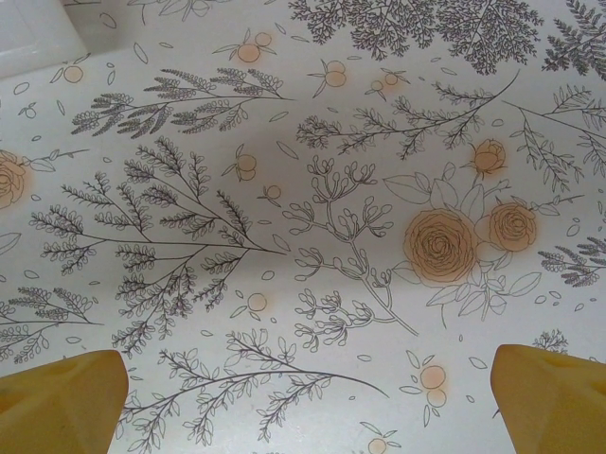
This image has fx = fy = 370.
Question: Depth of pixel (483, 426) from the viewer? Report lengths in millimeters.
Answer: Depth: 180 mm.

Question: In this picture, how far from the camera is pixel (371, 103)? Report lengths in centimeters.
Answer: That's 19.7 cm.

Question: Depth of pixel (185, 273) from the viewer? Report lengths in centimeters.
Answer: The camera is 17.8 cm from pixel (185, 273).

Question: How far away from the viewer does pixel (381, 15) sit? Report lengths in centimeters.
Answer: Depth: 20.4 cm.

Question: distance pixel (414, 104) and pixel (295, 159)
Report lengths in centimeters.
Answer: I'd say 7.1 cm.

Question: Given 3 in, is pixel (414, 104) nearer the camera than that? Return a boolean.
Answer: false

